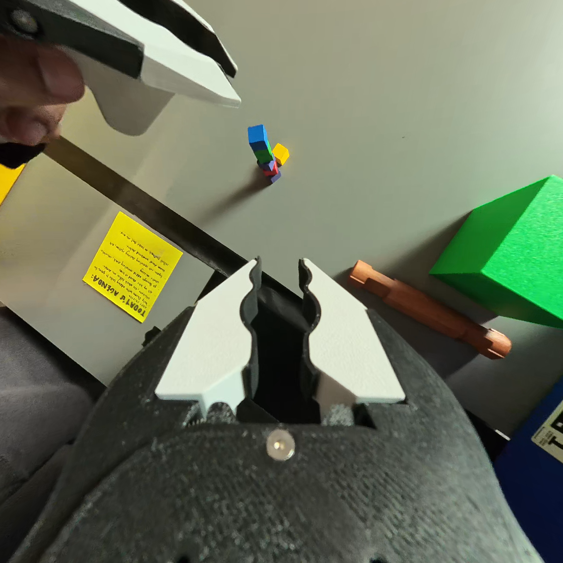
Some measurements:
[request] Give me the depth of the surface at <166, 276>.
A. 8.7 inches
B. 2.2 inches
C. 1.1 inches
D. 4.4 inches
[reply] A
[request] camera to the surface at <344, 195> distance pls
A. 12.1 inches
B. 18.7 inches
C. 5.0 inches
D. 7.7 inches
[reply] D
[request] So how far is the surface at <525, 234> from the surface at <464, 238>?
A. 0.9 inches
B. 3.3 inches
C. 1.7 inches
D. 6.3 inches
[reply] C
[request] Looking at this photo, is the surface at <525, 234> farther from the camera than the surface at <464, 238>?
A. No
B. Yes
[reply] A
